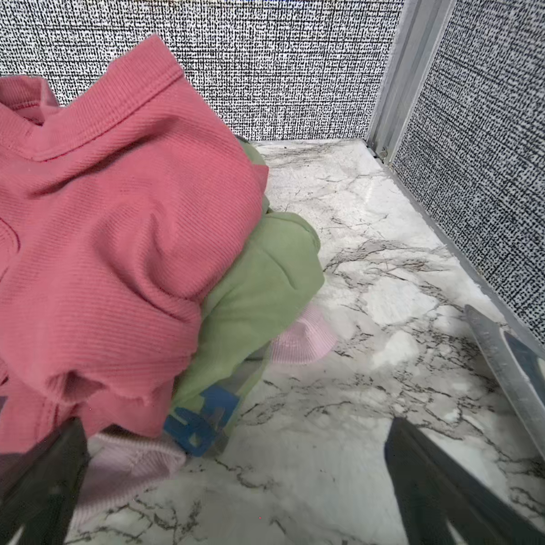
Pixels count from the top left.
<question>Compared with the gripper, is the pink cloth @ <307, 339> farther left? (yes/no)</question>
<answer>no</answer>
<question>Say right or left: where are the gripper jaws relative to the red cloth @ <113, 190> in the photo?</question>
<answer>right</answer>
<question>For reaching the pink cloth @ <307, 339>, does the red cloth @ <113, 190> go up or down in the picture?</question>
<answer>down</answer>
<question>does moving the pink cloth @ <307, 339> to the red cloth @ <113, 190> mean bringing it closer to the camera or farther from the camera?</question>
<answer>closer</answer>
